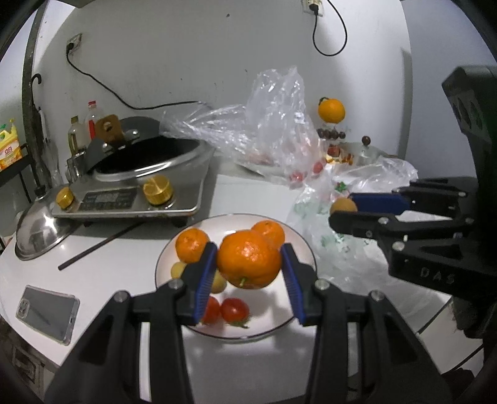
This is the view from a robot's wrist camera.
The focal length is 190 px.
Q1. Explaining to a person looking back at the camera: is the black chopstick at pixel column 90, row 250 on their right or left relative to the large orange mandarin at pixel column 249, row 261? Answer in JSON.
A1. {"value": "right"}

Q2. To tow the black chopstick at pixel column 90, row 250 toward the nearer side edge of the picture, do you pull it right? Answer in JSON.
A2. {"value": "no"}

Q3. Suppose a cable pulls the black chopstick at pixel column 90, row 250 and the large orange mandarin at pixel column 249, row 261 toward the lens at the same speed. Does the black chopstick at pixel column 90, row 250 arrive first? Answer in JSON.
A3. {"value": "no"}

